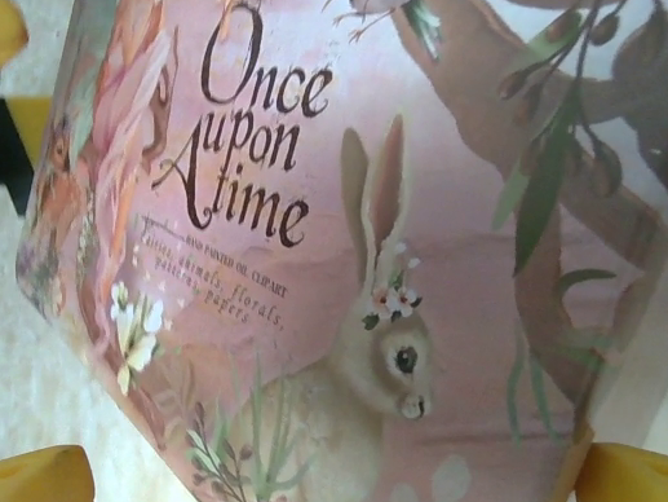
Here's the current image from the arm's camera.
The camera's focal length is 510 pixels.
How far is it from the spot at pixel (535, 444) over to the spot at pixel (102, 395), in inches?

13.5 inches

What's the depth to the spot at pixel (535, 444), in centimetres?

7.4 centimetres

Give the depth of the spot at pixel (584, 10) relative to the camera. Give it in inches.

3.0 inches

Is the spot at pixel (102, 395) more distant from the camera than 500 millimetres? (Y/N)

N

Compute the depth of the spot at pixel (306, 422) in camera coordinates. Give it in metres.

0.099 metres

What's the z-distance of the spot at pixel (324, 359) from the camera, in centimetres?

9.8 centimetres

